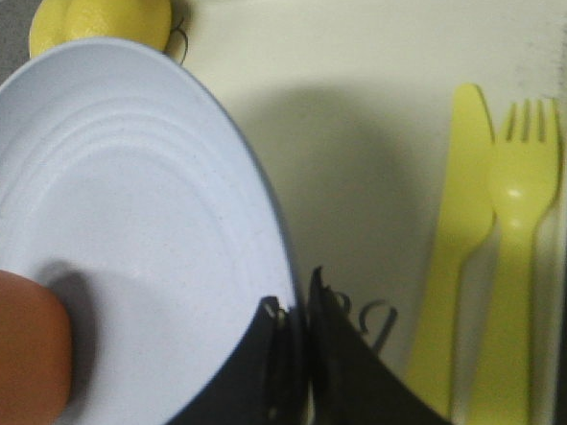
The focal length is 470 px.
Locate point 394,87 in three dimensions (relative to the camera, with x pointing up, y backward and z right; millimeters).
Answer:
(64, -239, 57)

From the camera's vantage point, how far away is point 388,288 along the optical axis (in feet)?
0.694

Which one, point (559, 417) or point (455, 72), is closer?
point (559, 417)

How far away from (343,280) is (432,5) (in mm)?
148

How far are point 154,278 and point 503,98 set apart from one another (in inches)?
6.51

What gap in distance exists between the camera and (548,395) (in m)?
0.164

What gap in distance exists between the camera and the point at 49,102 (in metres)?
0.189

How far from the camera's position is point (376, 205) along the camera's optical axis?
0.741ft

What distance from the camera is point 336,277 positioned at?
0.226 metres

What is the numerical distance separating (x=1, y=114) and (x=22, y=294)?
2.97 inches

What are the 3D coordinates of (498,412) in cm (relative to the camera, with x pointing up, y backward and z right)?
(-7.2, -17.3, 7.8)

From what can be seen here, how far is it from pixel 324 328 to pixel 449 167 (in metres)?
0.141

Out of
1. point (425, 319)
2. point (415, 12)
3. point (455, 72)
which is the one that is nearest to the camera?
point (425, 319)

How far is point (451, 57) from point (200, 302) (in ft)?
0.550

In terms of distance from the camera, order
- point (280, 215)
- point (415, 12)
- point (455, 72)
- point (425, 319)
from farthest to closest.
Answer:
point (415, 12) → point (455, 72) → point (425, 319) → point (280, 215)

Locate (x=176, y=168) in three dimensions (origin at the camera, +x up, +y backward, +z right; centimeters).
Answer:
(1.5, -16.6, -3.8)

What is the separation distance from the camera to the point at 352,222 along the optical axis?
0.754 feet

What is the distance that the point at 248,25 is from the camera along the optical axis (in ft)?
1.012

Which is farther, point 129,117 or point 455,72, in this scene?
point 455,72

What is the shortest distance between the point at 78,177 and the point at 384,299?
13.9cm

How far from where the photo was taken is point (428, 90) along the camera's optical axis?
0.229 m

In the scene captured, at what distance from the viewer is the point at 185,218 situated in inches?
6.40

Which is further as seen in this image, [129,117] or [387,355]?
[387,355]
